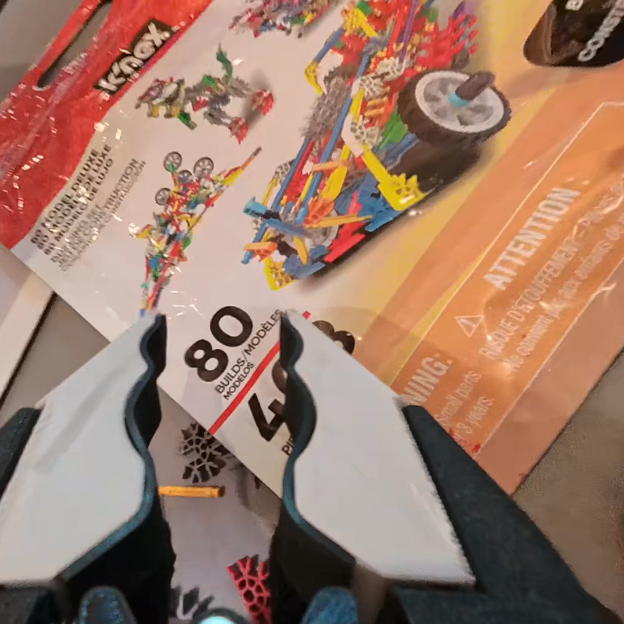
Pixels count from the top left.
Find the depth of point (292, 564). Roughly 7.1 centimeters
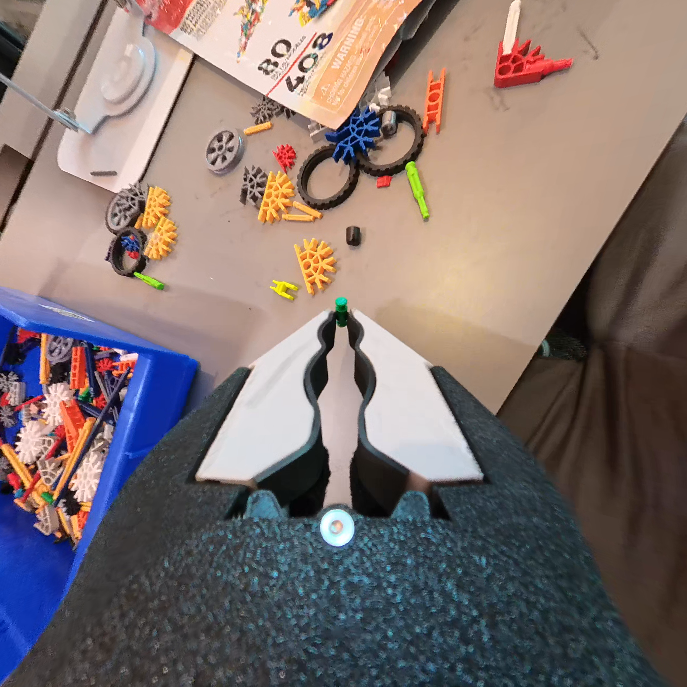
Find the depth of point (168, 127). Roughly 27.7 centimeters
